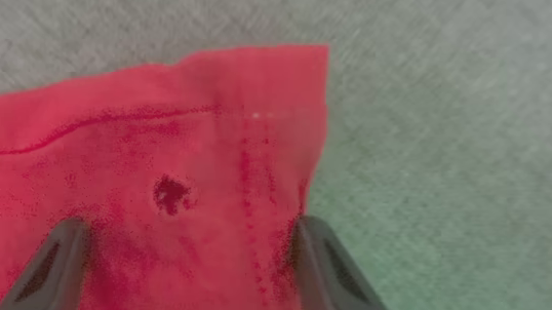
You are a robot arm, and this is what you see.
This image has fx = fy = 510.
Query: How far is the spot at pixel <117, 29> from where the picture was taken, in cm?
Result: 13.7 cm or so.
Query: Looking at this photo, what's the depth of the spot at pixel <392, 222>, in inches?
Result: 5.8 in.
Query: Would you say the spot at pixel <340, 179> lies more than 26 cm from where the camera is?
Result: No.
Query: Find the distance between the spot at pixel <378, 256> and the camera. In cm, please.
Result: Maybe 14.7 cm.
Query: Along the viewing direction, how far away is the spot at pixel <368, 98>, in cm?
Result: Its depth is about 15.2 cm.
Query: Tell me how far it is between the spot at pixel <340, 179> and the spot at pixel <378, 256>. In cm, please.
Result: 2.3 cm
